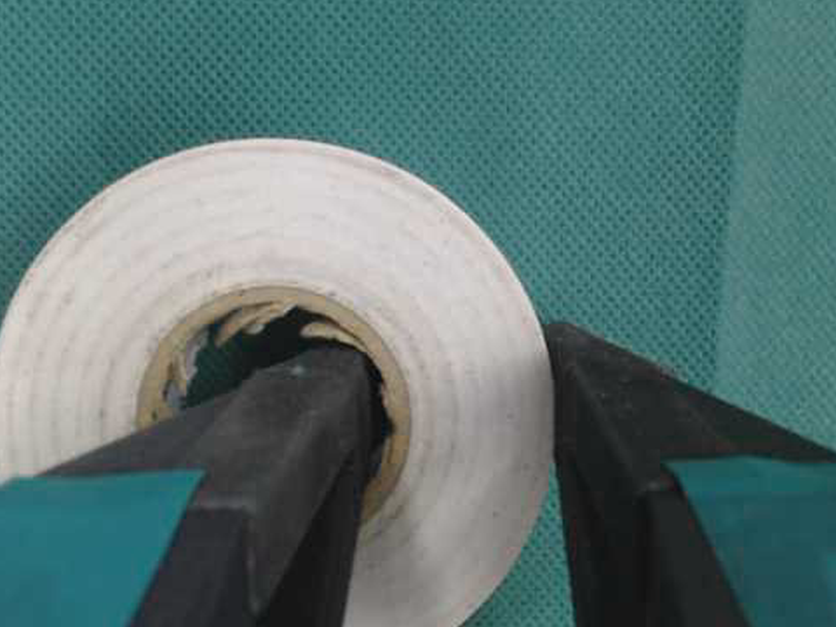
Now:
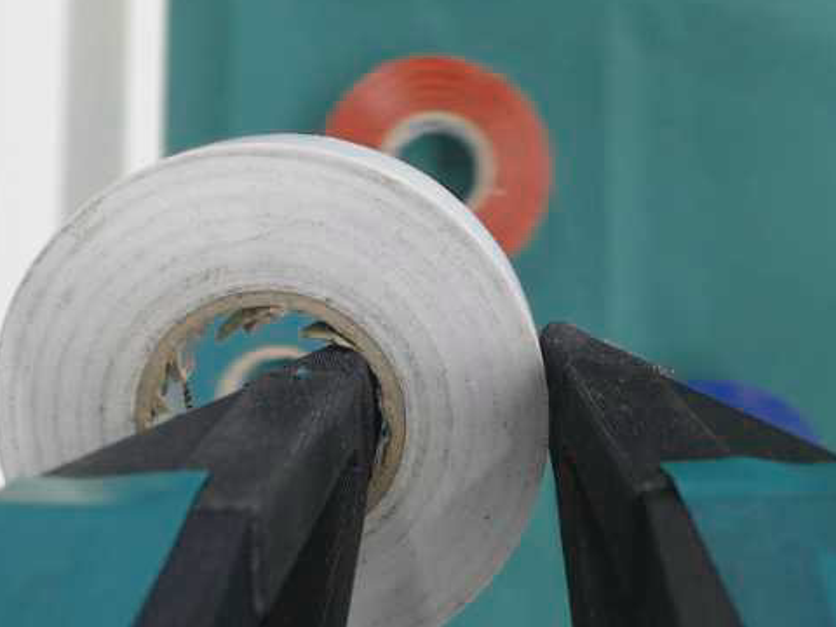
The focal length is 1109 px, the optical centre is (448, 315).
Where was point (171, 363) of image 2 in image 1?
moved
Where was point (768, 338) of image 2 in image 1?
out of view
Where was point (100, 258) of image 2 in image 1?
moved
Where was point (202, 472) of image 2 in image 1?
on the gripper
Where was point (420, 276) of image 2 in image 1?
moved
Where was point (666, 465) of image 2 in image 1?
on the gripper
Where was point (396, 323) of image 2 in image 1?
moved
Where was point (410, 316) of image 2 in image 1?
moved
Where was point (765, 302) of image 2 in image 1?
out of view
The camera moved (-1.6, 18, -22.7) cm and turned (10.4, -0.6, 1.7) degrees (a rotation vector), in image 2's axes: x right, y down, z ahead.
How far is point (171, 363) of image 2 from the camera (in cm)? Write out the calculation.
Match in image 1: it moved, so can't triangulate
Depth by eye: about 13.9 cm
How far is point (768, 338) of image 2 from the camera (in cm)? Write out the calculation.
Match in image 1: out of view, so can't triangulate
Depth by eye: about 37.9 cm
